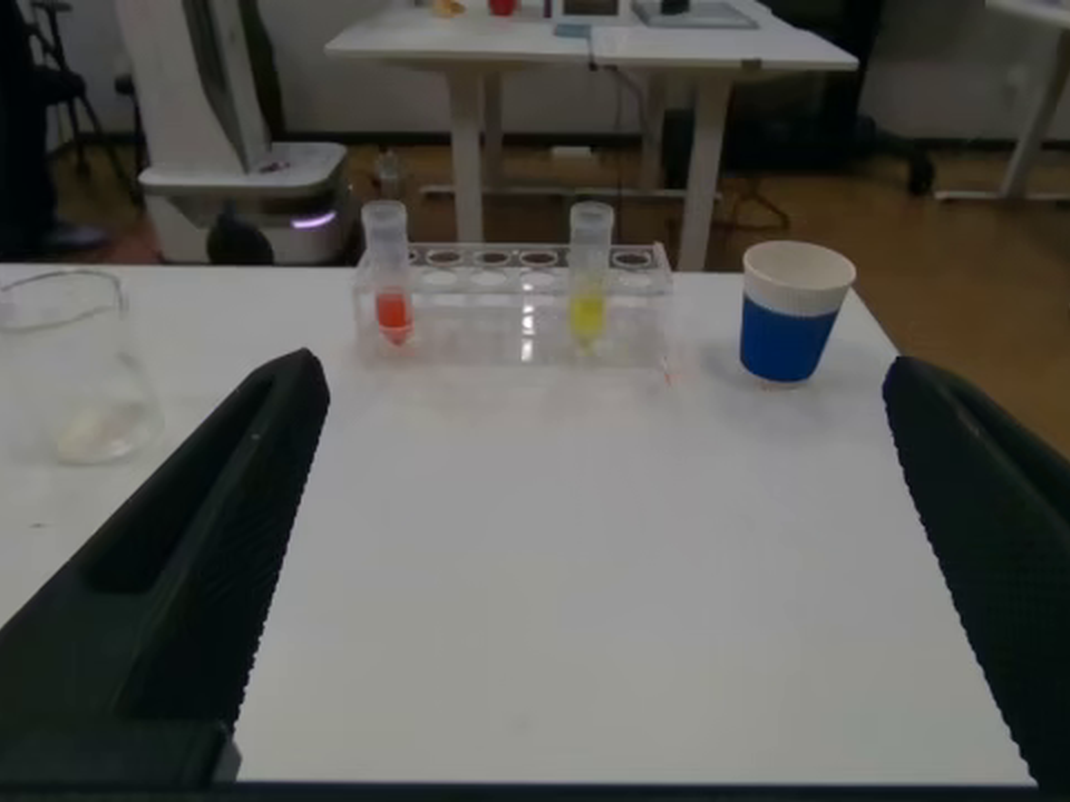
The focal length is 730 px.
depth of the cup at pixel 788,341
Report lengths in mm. 529 mm
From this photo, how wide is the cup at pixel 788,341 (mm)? 64 mm
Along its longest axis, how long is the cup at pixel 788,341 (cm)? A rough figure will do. 11 cm
